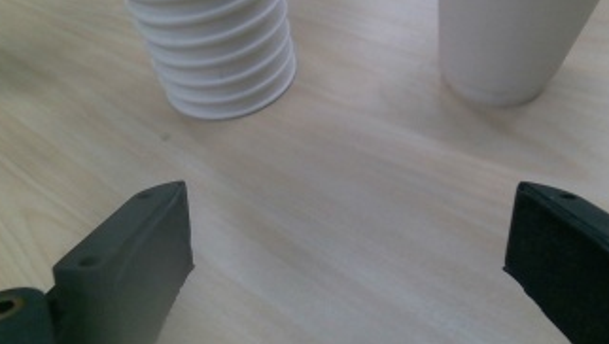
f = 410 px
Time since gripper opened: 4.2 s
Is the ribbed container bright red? No, it is white.
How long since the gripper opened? 4.2 s
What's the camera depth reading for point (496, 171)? Depth: 19.9 centimetres.
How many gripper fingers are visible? Two fingers
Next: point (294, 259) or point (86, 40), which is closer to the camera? Looks like point (294, 259).
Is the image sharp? No, the image is somewhat soft and grainy.
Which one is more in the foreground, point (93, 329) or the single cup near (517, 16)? The closer one is point (93, 329).
